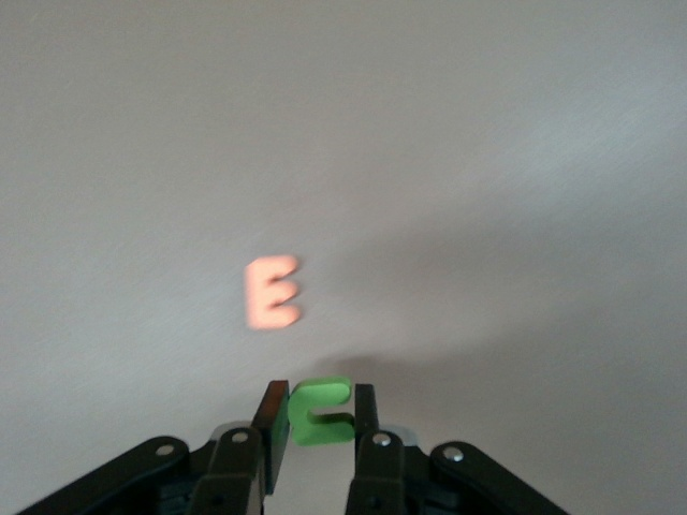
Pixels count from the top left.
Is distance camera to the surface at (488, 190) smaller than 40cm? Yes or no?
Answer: Yes
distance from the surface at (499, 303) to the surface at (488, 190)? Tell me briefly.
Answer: ~5.2cm
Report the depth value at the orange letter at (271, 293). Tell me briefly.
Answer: Somewhere near 19.5cm.
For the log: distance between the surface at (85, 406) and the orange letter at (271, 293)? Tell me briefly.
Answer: About 10.7cm, straight-line.
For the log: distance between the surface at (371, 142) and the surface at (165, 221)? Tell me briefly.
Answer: Around 10.7cm, point to point.
